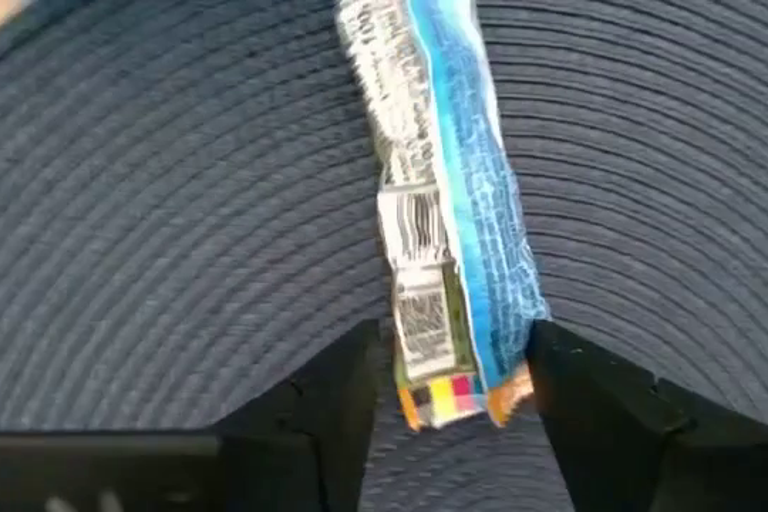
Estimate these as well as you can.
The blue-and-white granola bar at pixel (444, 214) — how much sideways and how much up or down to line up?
Left by 0.4 centimeters / up by 2.9 centimeters.
